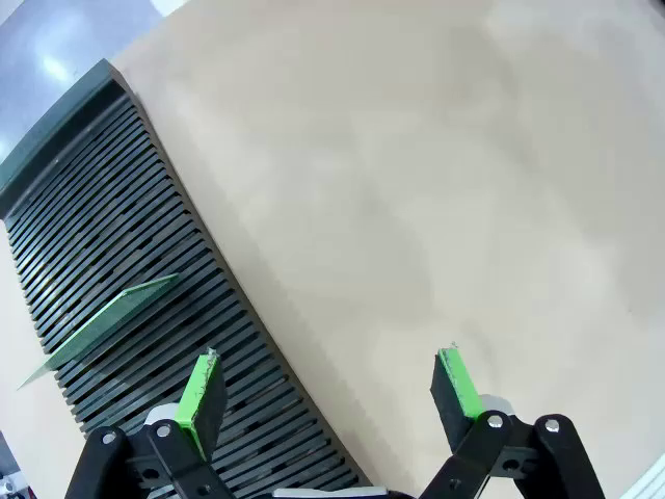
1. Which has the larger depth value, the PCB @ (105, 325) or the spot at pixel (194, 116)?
The spot at pixel (194, 116), it's more distant.
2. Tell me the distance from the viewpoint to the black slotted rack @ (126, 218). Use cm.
About 25 cm.
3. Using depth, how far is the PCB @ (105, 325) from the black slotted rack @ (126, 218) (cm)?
It comes to 8 cm.
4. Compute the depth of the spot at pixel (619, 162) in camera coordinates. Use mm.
Depth: 239 mm.
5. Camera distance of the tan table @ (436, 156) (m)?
About 0.25 m.
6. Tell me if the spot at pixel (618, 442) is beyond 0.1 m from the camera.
yes
